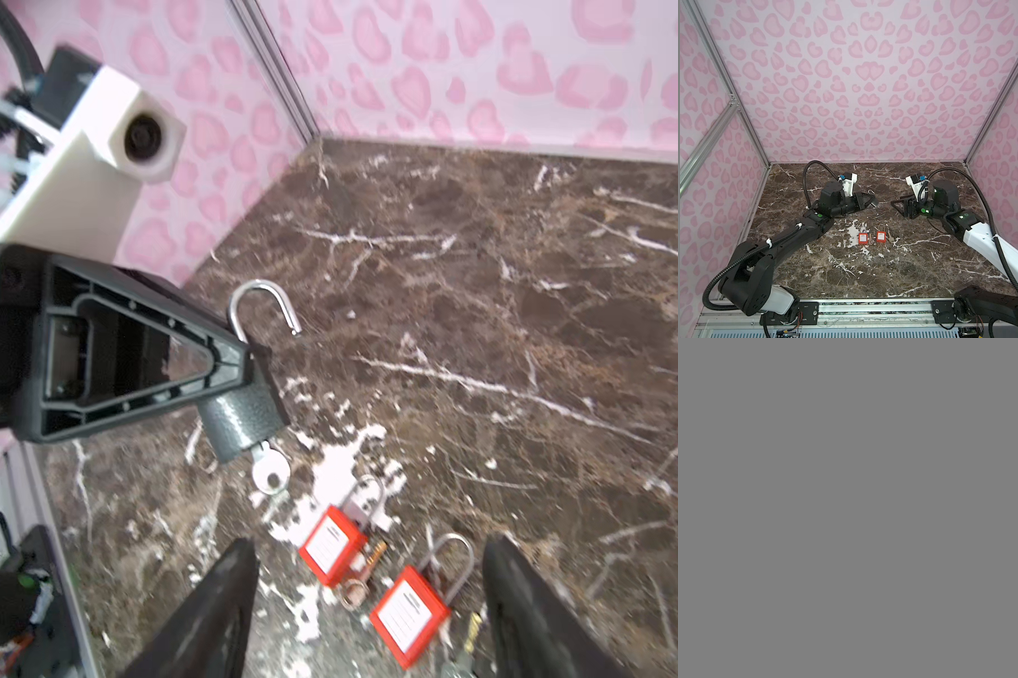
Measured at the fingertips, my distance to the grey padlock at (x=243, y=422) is 7.2 centimeters.
